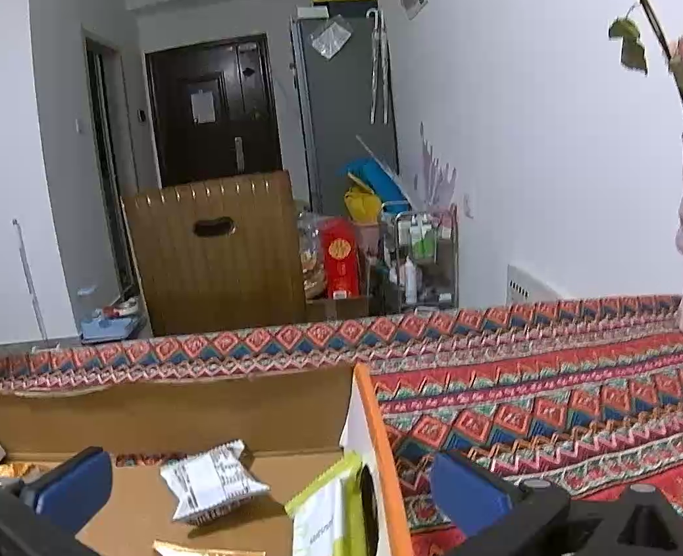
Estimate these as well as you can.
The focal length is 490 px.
Where in the image do you see a white packet, and how far from the camera (in metres)? If it isn't there, say "None".
[212, 481], 0.28 meters
Estimate depth: the green packet at [328, 527]. If it isn't there, say "None".
0.22 meters
